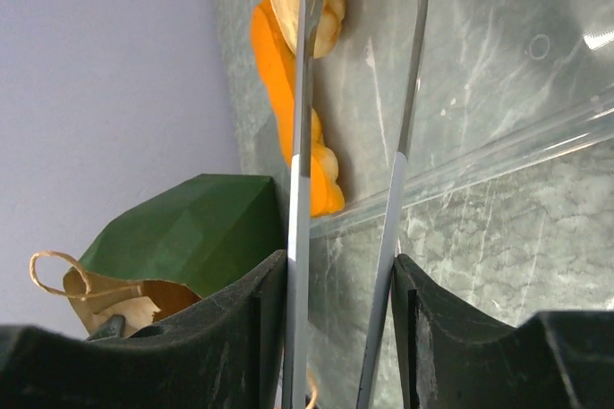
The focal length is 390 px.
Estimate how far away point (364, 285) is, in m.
0.376
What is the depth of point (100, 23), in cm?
65.5
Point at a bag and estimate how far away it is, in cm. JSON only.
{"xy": [191, 239], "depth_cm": 40.1}
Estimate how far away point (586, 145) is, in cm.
16.7
